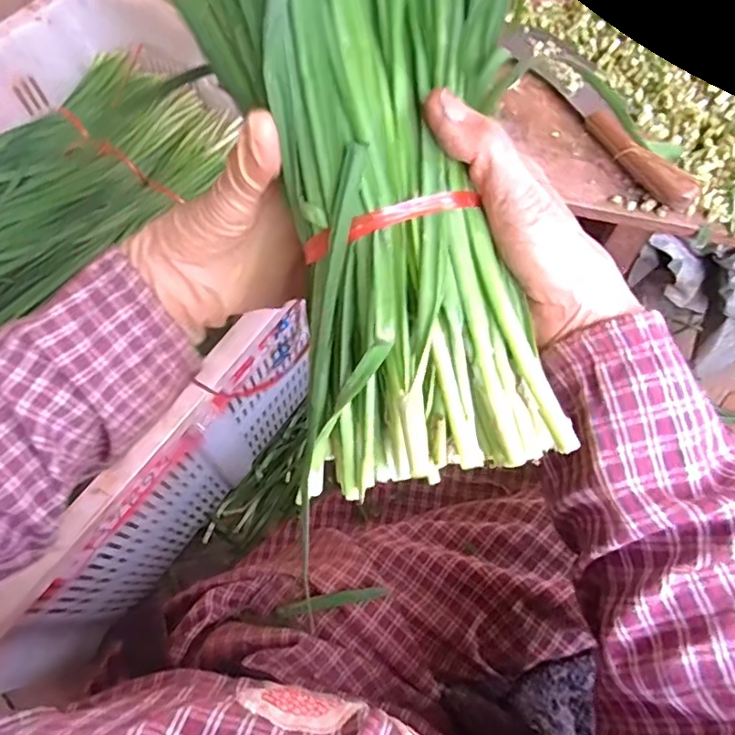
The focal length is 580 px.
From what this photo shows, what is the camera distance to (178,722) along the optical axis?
0.200 m

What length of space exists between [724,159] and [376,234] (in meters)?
0.440

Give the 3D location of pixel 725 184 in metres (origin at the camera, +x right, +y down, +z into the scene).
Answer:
(0.315, -0.161, 0.512)

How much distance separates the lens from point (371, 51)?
232 millimetres

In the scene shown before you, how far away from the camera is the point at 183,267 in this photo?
11.48 inches

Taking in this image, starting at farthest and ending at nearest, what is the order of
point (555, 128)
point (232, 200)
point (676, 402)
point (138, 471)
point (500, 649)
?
point (555, 128) → point (138, 471) → point (500, 649) → point (232, 200) → point (676, 402)

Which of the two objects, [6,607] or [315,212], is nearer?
[315,212]

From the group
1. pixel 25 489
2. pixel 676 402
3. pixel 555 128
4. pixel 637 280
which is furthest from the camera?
pixel 637 280

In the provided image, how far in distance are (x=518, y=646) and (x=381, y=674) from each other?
0.087m

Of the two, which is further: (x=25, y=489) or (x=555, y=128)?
(x=555, y=128)

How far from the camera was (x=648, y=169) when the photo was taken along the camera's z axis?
0.500 m

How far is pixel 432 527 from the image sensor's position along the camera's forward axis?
1.339 ft

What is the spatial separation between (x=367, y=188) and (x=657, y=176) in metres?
0.375

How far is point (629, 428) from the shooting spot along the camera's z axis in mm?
235

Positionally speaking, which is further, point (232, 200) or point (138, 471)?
point (138, 471)

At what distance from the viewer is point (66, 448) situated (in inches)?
11.92

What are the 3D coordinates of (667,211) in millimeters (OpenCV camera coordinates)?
(262, -137, 509)

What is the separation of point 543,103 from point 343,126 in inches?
16.74

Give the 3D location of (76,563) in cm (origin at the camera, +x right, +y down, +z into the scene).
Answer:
(-24.0, 16.1, 47.9)

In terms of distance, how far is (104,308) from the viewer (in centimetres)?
28.7

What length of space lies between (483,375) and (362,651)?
22.0cm

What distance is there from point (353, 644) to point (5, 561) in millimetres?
202

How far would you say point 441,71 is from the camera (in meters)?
0.245
